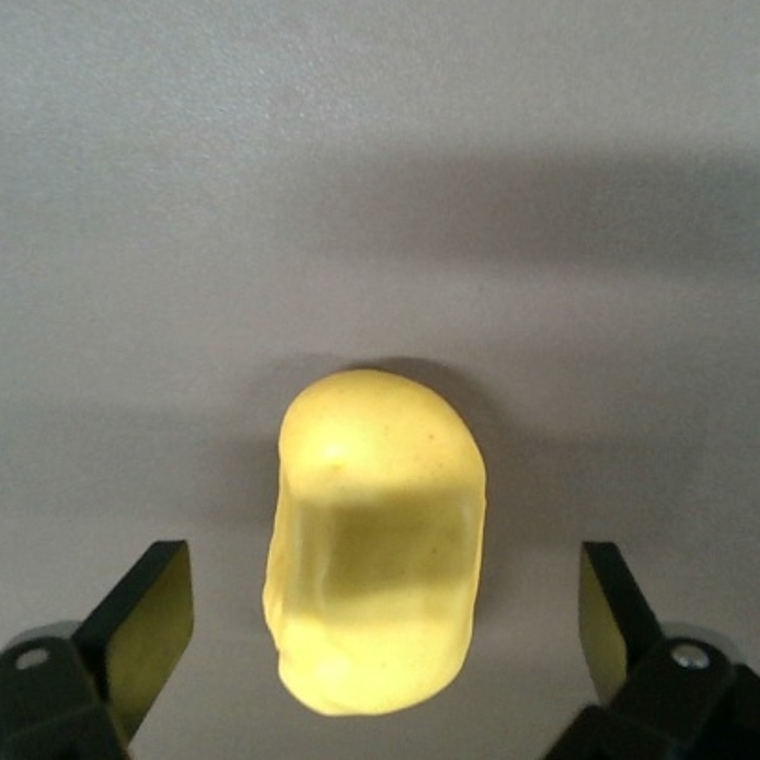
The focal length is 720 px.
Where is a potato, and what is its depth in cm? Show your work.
Position in the image: (376, 547)
Edge pixels: (358, 713), (394, 373)
Size in pixels = sqrt((394 - 358)^2 + (713 - 373)^2) = 342 px
Physical size: about 8.0 cm
Distance from the camera = focal length * physical size / size in pixels = 720 * 8.0 / 342 = 16.8 cm
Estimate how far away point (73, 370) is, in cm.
18.6
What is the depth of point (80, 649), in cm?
11.5
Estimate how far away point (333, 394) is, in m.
0.168
